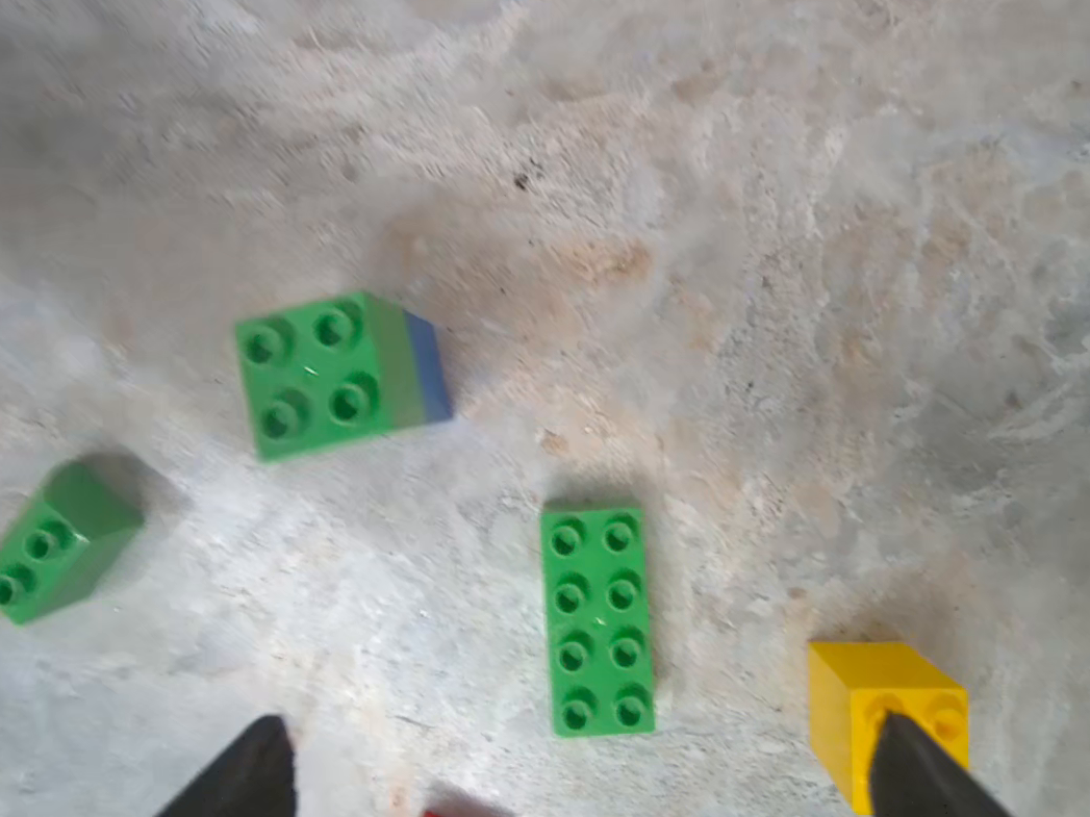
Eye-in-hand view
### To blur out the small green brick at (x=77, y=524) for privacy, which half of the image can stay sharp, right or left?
right

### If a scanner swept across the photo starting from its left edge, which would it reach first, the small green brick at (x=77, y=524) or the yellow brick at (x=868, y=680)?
the small green brick

